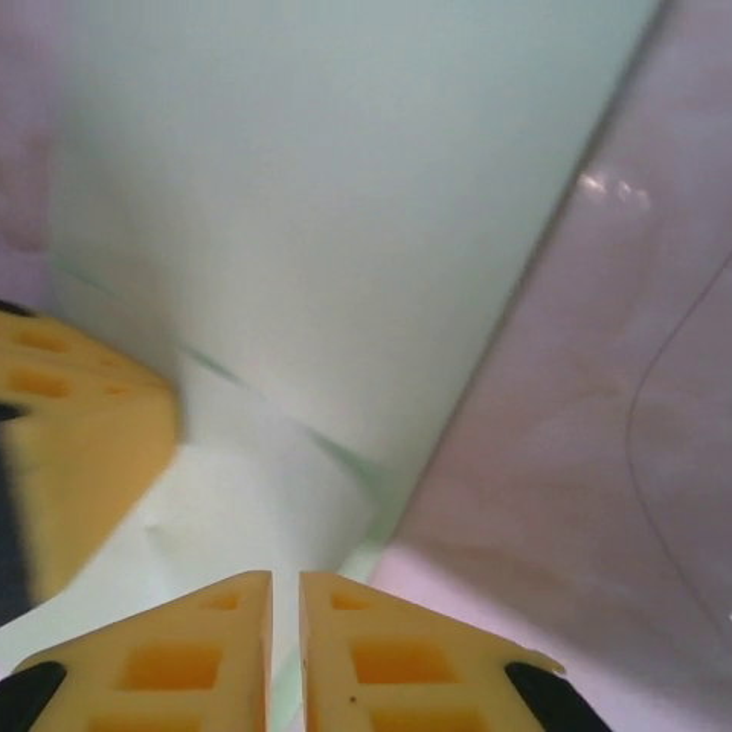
[INFO] the pale mint-green paper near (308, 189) forward separation from fingertips along the gripper's axis (centimetres): 3
[INFO] Up/down (gripper camera) from the gripper axis to the pale mint-green paper: up
